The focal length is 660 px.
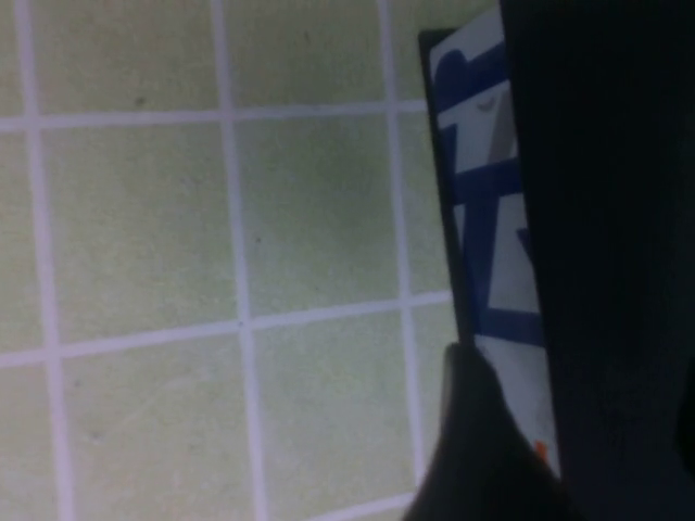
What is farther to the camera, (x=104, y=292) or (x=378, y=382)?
(x=378, y=382)

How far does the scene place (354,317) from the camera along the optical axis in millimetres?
160

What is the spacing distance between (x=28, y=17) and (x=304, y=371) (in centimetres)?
9.7

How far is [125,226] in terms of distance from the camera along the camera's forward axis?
0.471 ft

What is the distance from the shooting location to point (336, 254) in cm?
15.8

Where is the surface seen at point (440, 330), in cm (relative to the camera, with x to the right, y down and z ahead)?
(2.4, 1.4, 16.7)

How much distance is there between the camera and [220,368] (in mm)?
150

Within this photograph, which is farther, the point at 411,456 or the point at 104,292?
the point at 411,456

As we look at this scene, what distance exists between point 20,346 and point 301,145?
2.95 inches

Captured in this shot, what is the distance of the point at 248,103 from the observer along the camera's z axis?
15.2cm

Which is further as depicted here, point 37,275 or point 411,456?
point 411,456

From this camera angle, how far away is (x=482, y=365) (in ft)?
0.343

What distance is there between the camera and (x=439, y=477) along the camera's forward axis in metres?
0.070

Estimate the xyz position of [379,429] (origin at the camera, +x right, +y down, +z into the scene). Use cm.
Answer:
(0.8, 3.8, 16.4)

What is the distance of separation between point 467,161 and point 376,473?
0.080m

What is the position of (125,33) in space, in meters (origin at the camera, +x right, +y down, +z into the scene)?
(-0.048, -0.053, 0.144)

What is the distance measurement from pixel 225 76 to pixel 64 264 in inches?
2.14

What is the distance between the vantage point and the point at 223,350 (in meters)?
0.150

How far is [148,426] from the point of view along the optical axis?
0.146m

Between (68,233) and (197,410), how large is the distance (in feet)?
0.155

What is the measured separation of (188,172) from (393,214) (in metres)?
0.050
